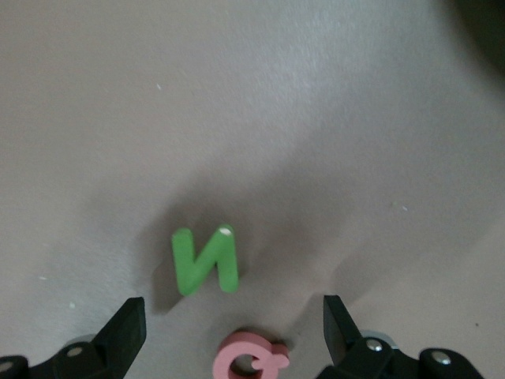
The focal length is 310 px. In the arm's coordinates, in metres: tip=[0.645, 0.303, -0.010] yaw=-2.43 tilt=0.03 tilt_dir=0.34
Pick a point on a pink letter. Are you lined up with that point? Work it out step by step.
Pink letter: at (271, 358)
Spot straight below the gripper: (234, 301)
Error right in the image: about 0.019 m
Error up in the image: about -0.023 m
Image right, in the arm's axes = (cos(yaw), sin(yaw)) = (cos(-2.43), sin(-2.43)) = (-0.757, -0.653)
Image up, in the arm's axes = (-sin(yaw), cos(yaw)) = (0.653, -0.757)
Move = error right * image right + error up * image up = 0.019 * (-0.757, -0.653) + (-0.023) * (0.653, -0.757) = (-0.029, 0.005) m
Target = tip + move = (0.645, 0.303) + (-0.029, 0.005) = (0.616, 0.308) m
Length of the move = sqrt((-0.029)^2 + 0.005^2) = 0.029 m
Lined up (within 0.02 m)? 0.029 >= 0.02, so no
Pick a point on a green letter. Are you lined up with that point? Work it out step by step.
Green letter: at (192, 268)
Spot straight below the gripper: (234, 301)
Error right in the image: about -0.019 m
Error up in the image: about 0.024 m
Image right, in the arm's axes = (cos(yaw), sin(yaw)) = (cos(-2.43), sin(-2.43)) = (-0.757, -0.653)
Image up, in the arm's axes = (-sin(yaw), cos(yaw)) = (0.653, -0.757)
Move = error right * image right + error up * image up = -0.019 * (-0.757, -0.653) + 0.024 * (0.653, -0.757) = (0.030, -0.006) m
Target = tip + move = (0.645, 0.303) + (0.030, -0.006) = (0.675, 0.297) m
Length of the move = sqrt(0.030^2 + (-0.006)^2) = 0.031 m
Lined up (within 0.02 m)? 0.031 >= 0.02, so no
